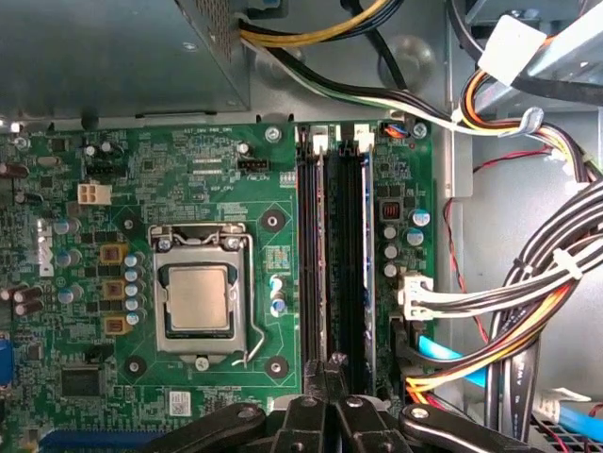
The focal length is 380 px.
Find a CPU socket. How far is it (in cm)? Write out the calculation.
Pixel: (202, 260)
Edges: (200, 224), (202, 354)
Size in the image = √((202 - 200)² + (354 - 224)²) = 130 px
Real size ≈ 6.6 cm
Depth = focal length · real size / size in the image = 380 · 6.6 / 130 = 19.3 cm
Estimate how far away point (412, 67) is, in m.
0.195
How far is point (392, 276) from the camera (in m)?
0.179
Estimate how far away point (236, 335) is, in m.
0.187
